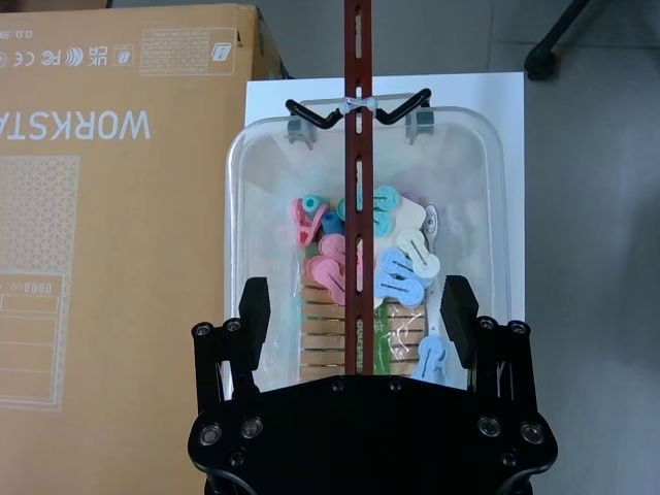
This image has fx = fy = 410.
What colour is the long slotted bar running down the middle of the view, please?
The long slotted bar is dark red.
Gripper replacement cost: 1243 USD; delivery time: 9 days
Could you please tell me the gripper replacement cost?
1243 USD
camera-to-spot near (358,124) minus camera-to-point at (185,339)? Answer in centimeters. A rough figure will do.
-22 cm
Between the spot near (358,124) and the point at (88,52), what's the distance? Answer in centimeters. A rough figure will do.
46 cm
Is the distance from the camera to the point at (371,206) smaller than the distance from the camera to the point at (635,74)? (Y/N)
Y
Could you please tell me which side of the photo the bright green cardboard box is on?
Left side, but it's brown.
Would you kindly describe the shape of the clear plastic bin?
The bin is roughly rectangular with rounded corners.
